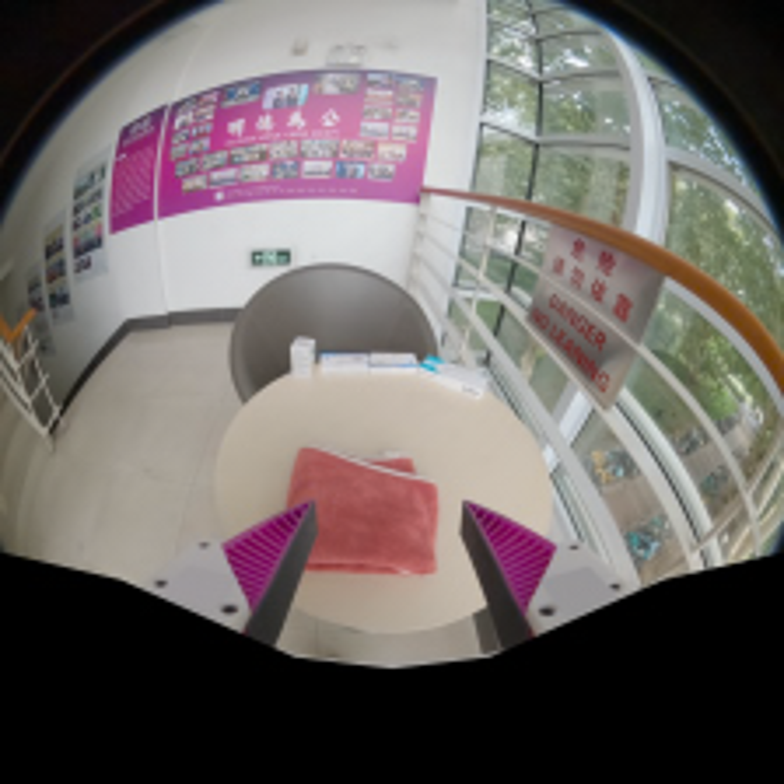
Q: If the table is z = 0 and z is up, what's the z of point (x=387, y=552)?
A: 57 millimeters
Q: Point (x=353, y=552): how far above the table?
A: 58 millimeters
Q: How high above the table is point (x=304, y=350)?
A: 55 millimeters
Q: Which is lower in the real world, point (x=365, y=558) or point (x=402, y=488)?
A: Point (x=402, y=488)
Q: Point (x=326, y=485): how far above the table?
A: 52 millimeters
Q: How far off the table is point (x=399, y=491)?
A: 37 millimeters
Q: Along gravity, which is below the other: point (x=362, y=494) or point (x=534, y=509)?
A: Point (x=534, y=509)
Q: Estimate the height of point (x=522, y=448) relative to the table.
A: 0 millimeters
